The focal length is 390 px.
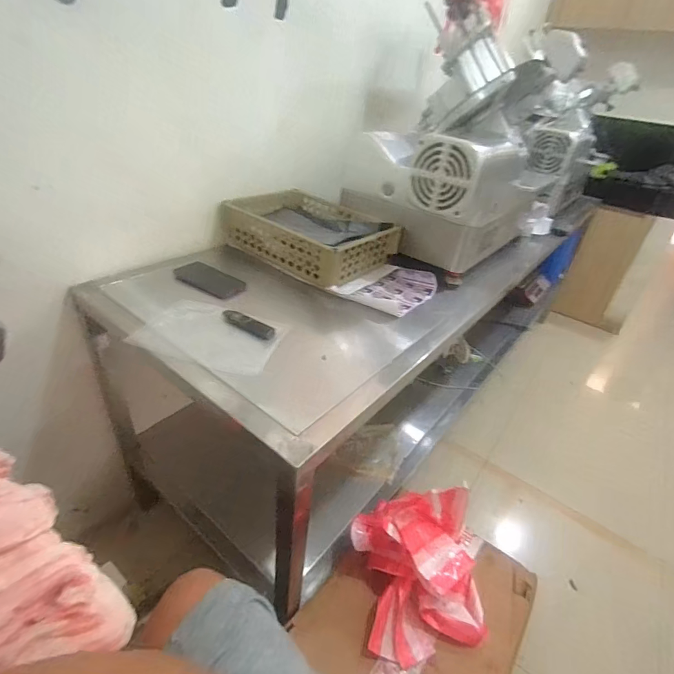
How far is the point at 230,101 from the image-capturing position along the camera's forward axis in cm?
104.8

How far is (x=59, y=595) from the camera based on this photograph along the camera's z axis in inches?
12.72

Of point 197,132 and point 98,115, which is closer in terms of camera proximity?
point 98,115

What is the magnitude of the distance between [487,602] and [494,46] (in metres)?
1.479

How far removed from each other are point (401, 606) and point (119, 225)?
3.499 feet

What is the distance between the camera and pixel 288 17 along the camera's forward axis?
1.027 metres

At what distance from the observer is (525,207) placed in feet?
4.394

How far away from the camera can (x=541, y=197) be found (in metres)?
1.551

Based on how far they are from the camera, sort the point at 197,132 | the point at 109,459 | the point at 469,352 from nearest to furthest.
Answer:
the point at 197,132 → the point at 109,459 → the point at 469,352

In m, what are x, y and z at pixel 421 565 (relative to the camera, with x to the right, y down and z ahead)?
(0.173, 0.467, 0.804)

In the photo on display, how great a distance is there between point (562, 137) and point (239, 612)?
1.721 meters

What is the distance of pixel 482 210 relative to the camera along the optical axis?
3.094 feet

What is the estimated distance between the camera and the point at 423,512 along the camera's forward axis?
90.0 centimetres

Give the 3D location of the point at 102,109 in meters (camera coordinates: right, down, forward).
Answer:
(-0.488, -0.475, 0.822)

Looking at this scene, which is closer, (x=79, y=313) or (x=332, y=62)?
(x=79, y=313)

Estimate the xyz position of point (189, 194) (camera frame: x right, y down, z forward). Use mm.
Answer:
(-411, -397, 1097)

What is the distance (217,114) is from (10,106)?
1.609ft

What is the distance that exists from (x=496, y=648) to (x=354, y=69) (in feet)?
5.317

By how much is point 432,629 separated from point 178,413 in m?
0.872

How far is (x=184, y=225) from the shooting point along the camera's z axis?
1125 millimetres

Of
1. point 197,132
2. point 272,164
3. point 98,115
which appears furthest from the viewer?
point 272,164

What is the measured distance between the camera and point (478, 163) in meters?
0.818
